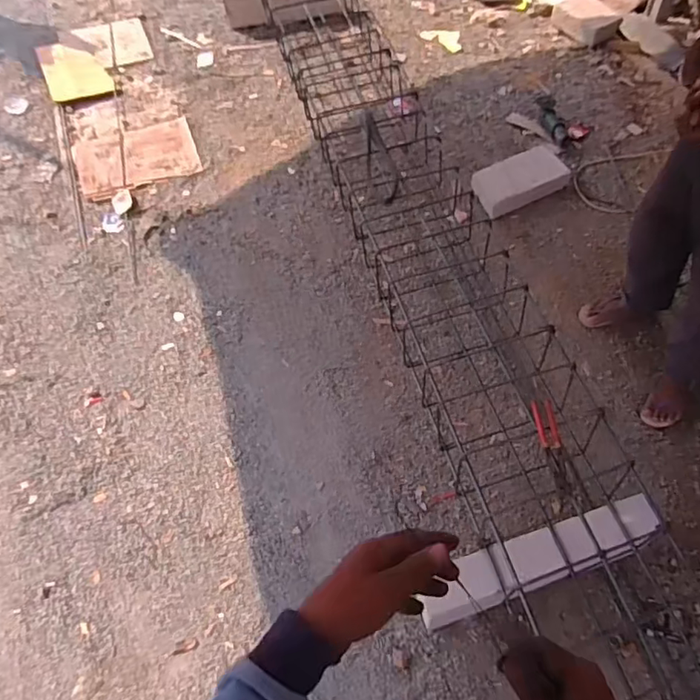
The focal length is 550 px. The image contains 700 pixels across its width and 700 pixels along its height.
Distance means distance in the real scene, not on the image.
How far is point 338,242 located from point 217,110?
0.922 m

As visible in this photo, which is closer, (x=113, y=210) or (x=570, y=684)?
(x=570, y=684)

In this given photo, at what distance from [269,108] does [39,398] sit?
4.864 feet

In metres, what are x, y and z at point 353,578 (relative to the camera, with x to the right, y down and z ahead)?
(0.004, 0.176, 0.410)

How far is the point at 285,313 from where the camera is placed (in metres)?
1.868

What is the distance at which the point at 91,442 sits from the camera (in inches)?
65.35

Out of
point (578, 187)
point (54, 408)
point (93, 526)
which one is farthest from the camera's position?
point (578, 187)

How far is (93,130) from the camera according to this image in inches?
98.61

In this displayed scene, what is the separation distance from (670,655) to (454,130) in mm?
2005

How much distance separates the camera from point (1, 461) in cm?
164.9

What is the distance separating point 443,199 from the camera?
1929mm

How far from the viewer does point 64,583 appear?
143.0 cm

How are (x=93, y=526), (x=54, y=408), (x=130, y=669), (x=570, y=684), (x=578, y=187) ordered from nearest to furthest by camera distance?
(x=570, y=684) < (x=130, y=669) < (x=93, y=526) < (x=54, y=408) < (x=578, y=187)

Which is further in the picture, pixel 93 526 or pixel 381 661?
pixel 93 526

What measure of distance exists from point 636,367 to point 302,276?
44.33 inches

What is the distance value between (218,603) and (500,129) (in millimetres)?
1999

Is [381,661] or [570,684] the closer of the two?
[570,684]

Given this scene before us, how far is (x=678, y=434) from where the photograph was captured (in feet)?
4.862

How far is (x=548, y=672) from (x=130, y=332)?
5.673ft

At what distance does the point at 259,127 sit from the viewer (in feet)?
7.949

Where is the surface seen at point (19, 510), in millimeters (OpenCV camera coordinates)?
(-854, 432, 1563)

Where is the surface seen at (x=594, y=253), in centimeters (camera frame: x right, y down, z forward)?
(85.4, -33.2, 184.8)

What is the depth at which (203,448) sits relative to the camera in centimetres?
161.3
